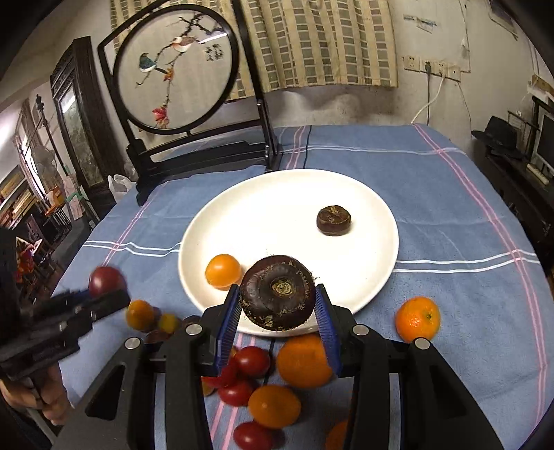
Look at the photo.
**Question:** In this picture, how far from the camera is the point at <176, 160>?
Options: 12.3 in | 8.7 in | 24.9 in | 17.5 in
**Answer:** 17.5 in

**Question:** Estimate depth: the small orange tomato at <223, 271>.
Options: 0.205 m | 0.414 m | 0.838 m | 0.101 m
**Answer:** 0.205 m

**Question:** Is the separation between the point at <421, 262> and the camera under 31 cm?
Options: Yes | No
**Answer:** Yes

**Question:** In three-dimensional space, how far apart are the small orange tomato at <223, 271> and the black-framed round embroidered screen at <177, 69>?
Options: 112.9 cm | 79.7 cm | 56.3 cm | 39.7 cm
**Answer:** 39.7 cm

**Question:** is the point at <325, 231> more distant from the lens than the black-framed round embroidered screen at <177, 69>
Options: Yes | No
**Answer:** No

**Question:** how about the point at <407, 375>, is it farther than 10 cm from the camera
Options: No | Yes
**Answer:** No

